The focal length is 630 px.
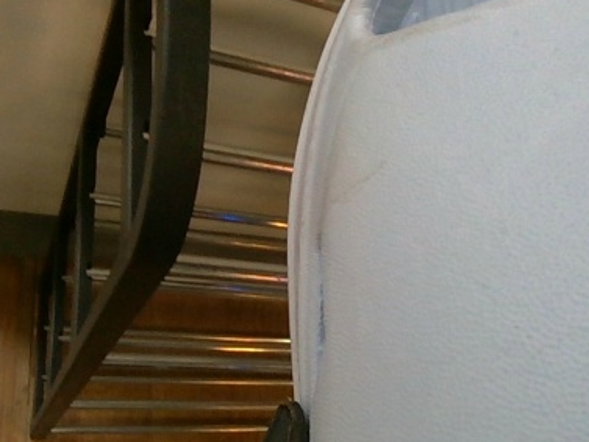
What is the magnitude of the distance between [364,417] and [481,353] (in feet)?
0.053

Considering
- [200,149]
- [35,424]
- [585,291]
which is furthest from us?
[35,424]

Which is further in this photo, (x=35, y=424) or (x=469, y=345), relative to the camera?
(x=35, y=424)

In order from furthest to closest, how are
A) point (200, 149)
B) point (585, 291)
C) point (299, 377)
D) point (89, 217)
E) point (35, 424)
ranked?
point (35, 424), point (89, 217), point (200, 149), point (299, 377), point (585, 291)

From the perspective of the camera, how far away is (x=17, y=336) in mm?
658

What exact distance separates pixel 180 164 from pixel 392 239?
161mm

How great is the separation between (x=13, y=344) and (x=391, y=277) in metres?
0.673

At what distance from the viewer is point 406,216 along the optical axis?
7.2 cm

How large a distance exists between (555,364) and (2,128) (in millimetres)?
513

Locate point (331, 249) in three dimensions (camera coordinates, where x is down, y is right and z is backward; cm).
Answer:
(0.4, 0.5, -8.3)

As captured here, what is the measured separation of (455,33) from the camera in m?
0.075

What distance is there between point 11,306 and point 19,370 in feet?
0.242

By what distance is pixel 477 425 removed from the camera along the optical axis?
63 mm

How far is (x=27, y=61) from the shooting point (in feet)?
1.422

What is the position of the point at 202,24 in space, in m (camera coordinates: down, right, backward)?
(-0.070, -0.034, -0.232)

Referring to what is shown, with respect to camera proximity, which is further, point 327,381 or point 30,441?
point 30,441

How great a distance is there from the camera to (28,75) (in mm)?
446

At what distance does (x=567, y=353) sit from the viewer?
0.063 metres

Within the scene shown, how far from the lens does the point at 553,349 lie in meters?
0.063

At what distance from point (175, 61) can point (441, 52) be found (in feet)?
0.535

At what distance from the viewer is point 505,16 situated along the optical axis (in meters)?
0.072

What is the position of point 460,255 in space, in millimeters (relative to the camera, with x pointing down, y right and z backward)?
(4, 17, -67)

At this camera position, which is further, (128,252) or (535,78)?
(128,252)
